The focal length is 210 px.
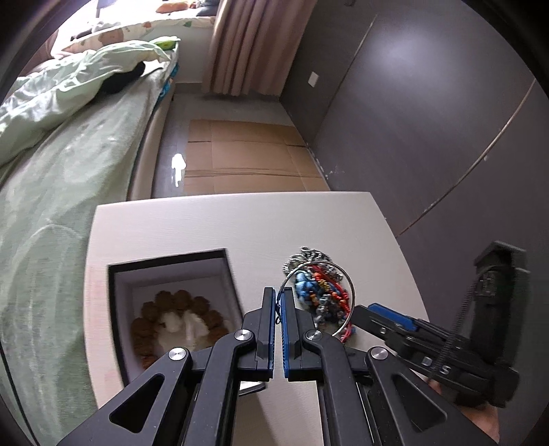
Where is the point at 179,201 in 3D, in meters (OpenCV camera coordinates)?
(-0.119, -0.045, 0.239)

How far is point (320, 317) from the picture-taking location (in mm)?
196

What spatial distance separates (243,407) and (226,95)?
171.3 cm

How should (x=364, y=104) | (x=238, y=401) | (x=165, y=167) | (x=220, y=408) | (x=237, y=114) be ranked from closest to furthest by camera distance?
(x=220, y=408), (x=238, y=401), (x=364, y=104), (x=165, y=167), (x=237, y=114)

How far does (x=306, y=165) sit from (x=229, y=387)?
111.0 centimetres

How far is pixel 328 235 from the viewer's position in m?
0.276

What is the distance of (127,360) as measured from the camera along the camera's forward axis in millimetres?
110

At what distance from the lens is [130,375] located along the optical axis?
0.104m

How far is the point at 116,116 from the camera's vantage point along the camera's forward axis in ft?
0.997

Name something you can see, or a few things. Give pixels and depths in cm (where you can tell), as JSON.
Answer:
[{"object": "white table", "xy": [240, 223], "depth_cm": 24.9}, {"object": "thin silver ring", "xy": [317, 297]}, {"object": "brown bead bracelet", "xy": [178, 319]}]

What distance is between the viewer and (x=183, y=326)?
163 millimetres

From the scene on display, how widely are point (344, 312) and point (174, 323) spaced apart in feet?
0.570

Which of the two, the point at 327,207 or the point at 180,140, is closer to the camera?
the point at 327,207

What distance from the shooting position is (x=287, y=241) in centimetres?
25.4

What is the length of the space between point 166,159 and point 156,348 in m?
0.931

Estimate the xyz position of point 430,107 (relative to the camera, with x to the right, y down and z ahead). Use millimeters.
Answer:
(485, -413, 433)

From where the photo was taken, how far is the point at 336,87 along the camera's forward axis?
82.3cm

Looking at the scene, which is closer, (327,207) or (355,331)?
(355,331)
